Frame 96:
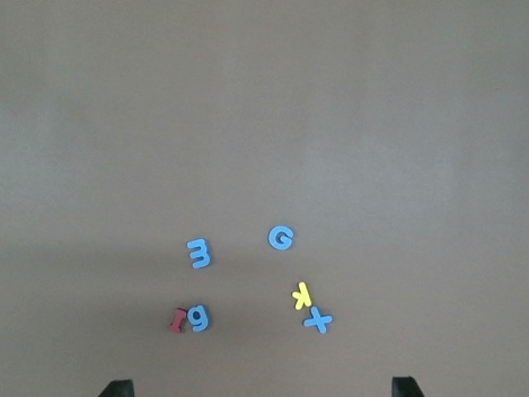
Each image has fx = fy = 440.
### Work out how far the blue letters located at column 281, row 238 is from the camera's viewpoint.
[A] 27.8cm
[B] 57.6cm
B

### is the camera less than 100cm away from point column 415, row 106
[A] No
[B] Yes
B

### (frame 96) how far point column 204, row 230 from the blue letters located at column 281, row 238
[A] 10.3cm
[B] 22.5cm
A

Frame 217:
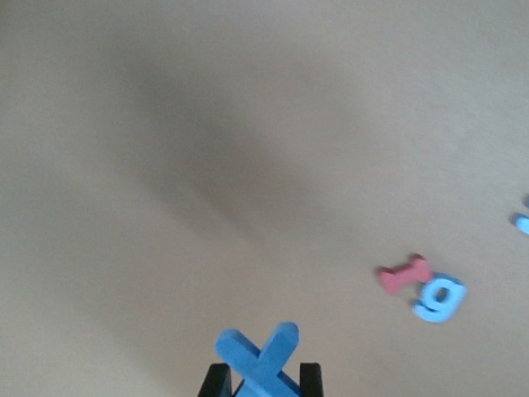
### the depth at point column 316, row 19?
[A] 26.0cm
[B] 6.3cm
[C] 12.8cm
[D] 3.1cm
A

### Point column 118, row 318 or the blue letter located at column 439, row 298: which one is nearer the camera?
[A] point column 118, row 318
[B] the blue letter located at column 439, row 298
B

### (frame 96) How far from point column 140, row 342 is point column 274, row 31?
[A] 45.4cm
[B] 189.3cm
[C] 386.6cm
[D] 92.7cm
A

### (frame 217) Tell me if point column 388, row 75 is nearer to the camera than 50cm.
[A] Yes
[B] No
A

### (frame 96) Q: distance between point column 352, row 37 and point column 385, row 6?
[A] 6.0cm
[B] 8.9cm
A

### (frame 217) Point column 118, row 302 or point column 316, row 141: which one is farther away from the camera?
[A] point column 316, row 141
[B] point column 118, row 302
B

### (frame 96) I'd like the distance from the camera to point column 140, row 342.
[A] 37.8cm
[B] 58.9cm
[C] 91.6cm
B

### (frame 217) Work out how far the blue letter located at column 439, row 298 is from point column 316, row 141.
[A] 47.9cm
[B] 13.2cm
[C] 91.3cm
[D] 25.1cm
B

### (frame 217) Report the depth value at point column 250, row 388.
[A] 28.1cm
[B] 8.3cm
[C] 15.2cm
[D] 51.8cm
C

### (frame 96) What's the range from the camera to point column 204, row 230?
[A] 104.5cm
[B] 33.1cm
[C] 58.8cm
C

